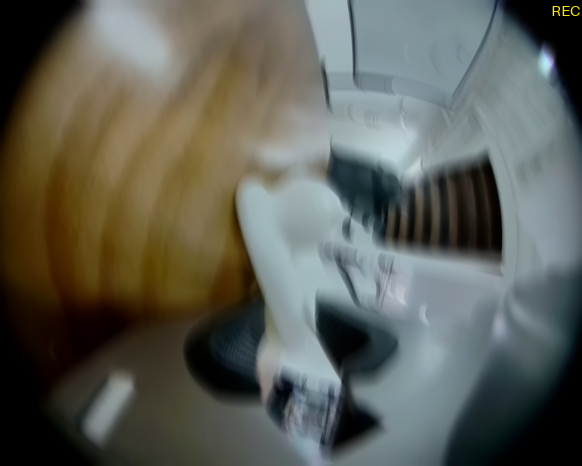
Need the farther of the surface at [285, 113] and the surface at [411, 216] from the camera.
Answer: the surface at [411, 216]
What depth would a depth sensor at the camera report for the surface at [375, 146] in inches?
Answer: 106.4 inches
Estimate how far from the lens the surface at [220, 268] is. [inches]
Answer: 2.7 inches
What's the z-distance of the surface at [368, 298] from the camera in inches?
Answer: 40.2 inches
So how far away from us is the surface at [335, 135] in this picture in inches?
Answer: 109.1 inches
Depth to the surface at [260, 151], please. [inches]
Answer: 3.3 inches
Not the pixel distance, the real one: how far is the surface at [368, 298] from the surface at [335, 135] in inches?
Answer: 132.1 inches
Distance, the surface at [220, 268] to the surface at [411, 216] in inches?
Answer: 107.9 inches
